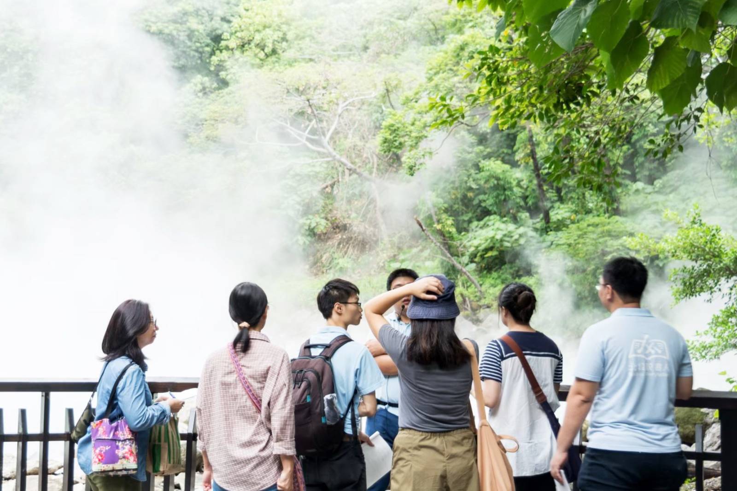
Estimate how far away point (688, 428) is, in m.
6.28
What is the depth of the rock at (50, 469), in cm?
677.0
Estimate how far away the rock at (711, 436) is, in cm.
700.8
